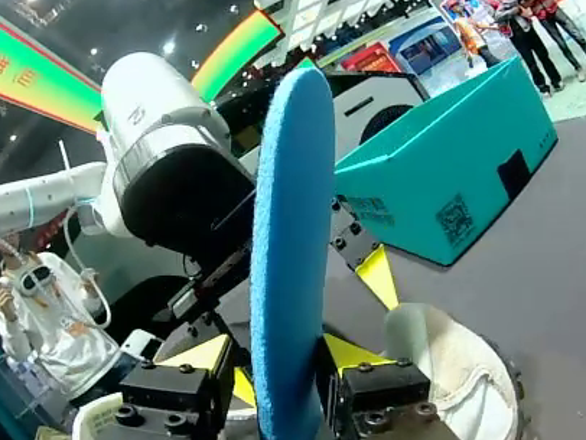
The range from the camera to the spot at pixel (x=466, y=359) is 0.088 m.
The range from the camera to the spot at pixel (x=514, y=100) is 0.305 m.
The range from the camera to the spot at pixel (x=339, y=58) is 6.496 m.
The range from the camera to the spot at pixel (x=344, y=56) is 6.440 m.
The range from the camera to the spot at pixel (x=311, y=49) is 6.763 m.
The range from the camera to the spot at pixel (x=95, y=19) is 3.933 m.
